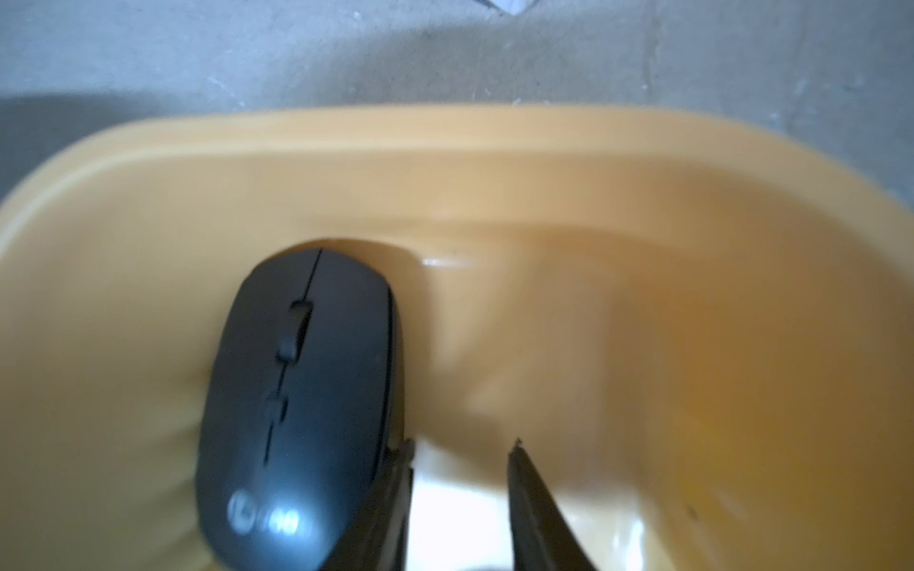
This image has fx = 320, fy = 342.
Operator: how much the gripper must go left-right, up-down and front-back for touching the black mouse near (x=303, y=415)?
A. right by 4.1 cm, up by 2.1 cm and back by 0.1 cm B. left by 4.1 cm, down by 2.1 cm and back by 0.1 cm C. left by 4.1 cm, up by 2.1 cm and back by 0.1 cm D. right by 4.1 cm, down by 2.1 cm and back by 0.1 cm
Robot: C
